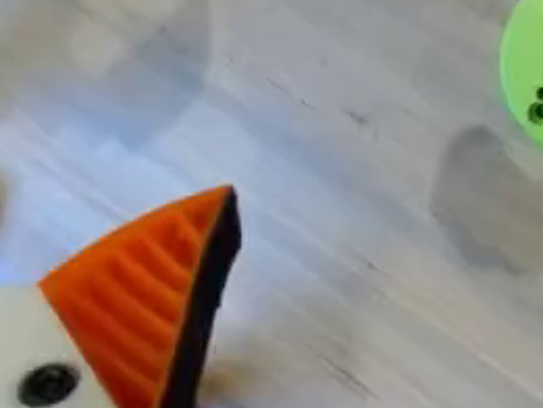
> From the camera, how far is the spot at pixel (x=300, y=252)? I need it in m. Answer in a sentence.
Seen from the camera, the spot at pixel (x=300, y=252) lies at a depth of 0.409 m.
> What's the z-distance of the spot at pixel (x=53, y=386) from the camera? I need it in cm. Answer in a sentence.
From the viewpoint of this photo, the spot at pixel (x=53, y=386) is 13.0 cm away.
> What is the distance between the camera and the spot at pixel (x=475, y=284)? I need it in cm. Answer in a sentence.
The camera sees the spot at pixel (x=475, y=284) at a depth of 36.7 cm.
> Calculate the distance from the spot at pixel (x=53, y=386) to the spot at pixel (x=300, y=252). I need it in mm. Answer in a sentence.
Going straight from the spot at pixel (x=53, y=386) to the spot at pixel (x=300, y=252) covers 283 mm.
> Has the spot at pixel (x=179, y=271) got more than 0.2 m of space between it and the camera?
No.
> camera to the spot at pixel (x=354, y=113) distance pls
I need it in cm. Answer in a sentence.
From where the picture was taken, the spot at pixel (x=354, y=113) is about 37.8 cm away.
